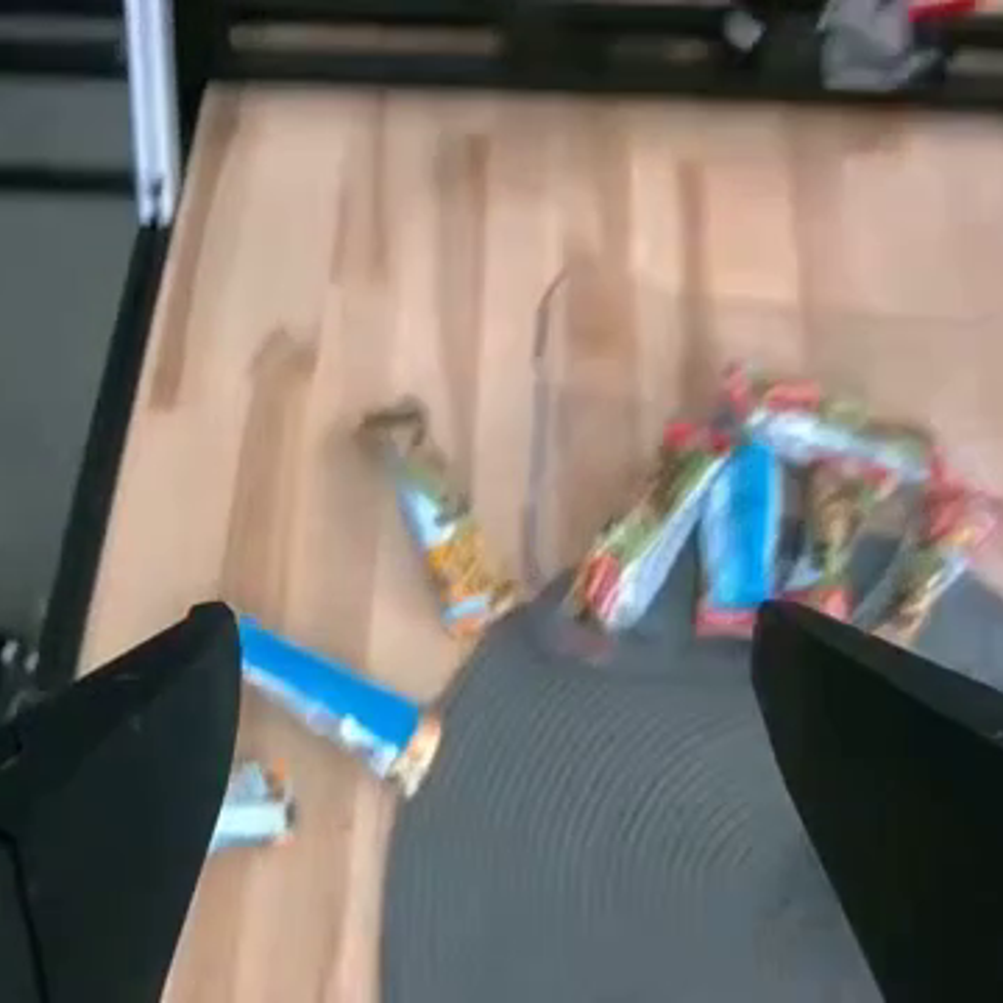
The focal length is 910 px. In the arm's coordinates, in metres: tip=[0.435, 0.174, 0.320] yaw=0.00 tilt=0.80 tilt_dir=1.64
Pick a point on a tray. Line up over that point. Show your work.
Tray: pixel (775, 530)
Where the gripper would land: (512, 846)
Gap right in the picture ≈ 0.133 m
Gap up in the picture ≈ 0.143 m
Picture right, in the arm's axes = (cos(yaw), sin(yaw)) = (cos(0.00), sin(0.00)) = (1.000, 0.000)
Picture up, in the arm's axes = (-sin(yaw), cos(yaw)) = (0.000, 1.000)
Move = gap right × picture right + gap up × picture up = 0.133 × (1.000, 0.000) + 0.143 × (0.000, 1.000) = (0.133, 0.143) m
Target = tip + move = (0.435, 0.174) + (0.133, 0.143) = (0.568, 0.317) m
Distance to move = √(0.133² + 0.143²) = 0.195 m
Already lined up (within 0.02 m)? 0.195 ≥ 0.02, so no
